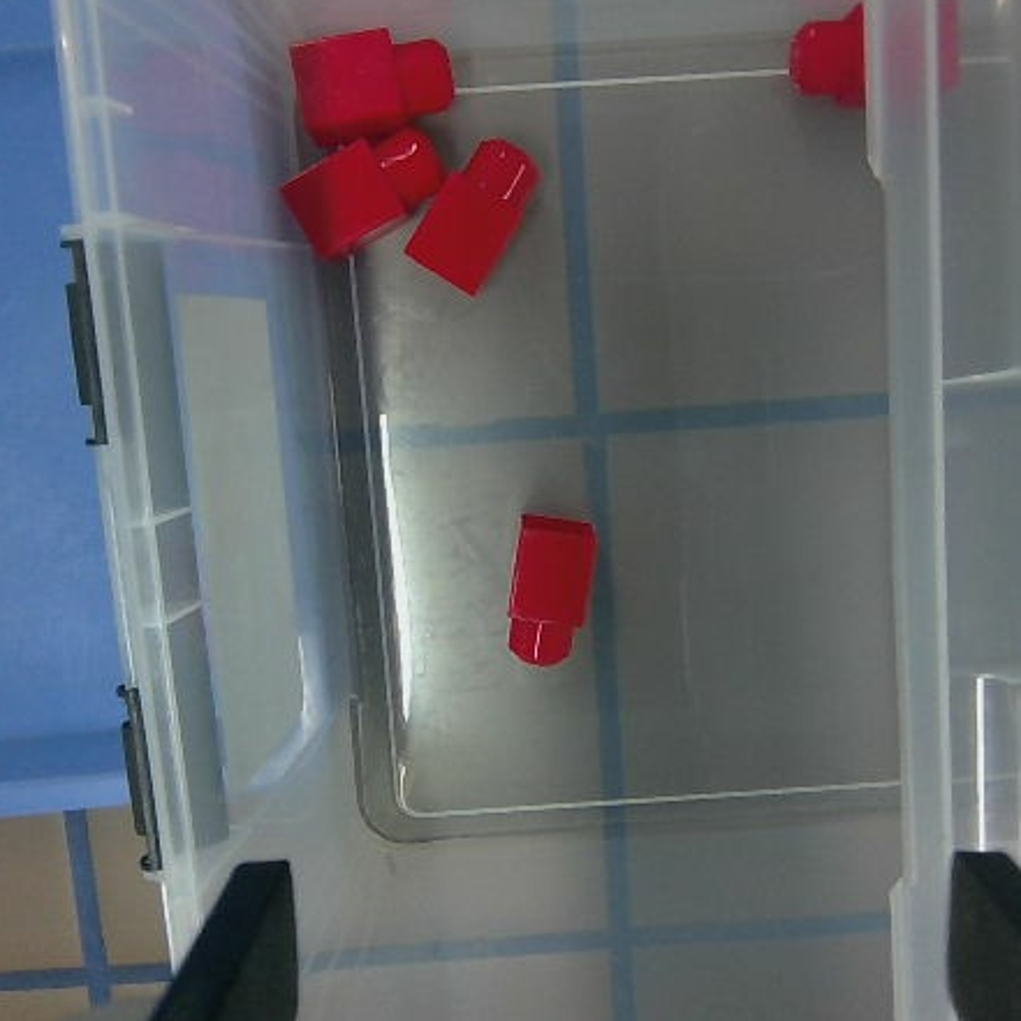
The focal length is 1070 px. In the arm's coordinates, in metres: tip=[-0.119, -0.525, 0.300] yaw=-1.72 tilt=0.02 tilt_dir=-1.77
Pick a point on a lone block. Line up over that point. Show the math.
Lone block: pixel (549, 591)
Going straight down, the gripper lands at: (552, 565)
Error right in the image ≈ -0.001 m
Error up in the image ≈ -0.010 m
Image right, in the arm's axes = (cos(yaw), sin(yaw)) = (cos(-1.72), sin(-1.72)) = (-0.149, -0.989)
Image up, in the arm's axes = (-sin(yaw), cos(yaw)) = (0.989, -0.149)
Move = error right · image right + error up · image up = -0.001 · (-0.149, -0.989) + (-0.010) · (0.989, -0.149) = (-0.010, 0.002) m
New position = tip + move = (-0.119, -0.525) + (-0.010, 0.002) = (-0.129, -0.523) m
Distance to move = √((-0.010)² + 0.002²) = 0.010 m
Lined up before moving (within 0.02 m)? 0.010 < 0.02, so yes
